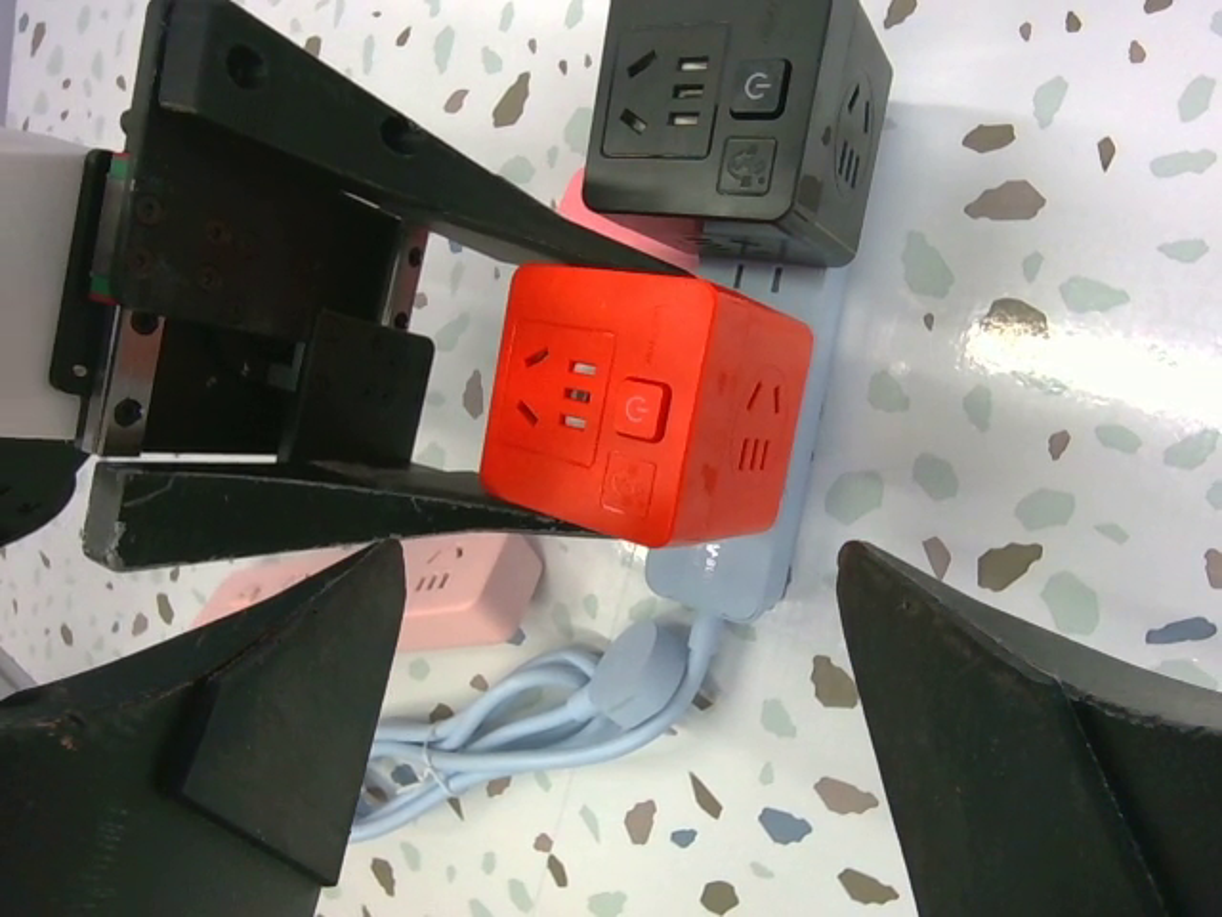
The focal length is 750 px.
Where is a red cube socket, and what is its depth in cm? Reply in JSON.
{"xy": [642, 419], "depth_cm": 16.3}
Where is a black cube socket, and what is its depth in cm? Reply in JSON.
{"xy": [739, 109], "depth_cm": 17.1}
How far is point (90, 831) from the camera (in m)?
0.065
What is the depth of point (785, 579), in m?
0.260
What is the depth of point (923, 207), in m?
0.234
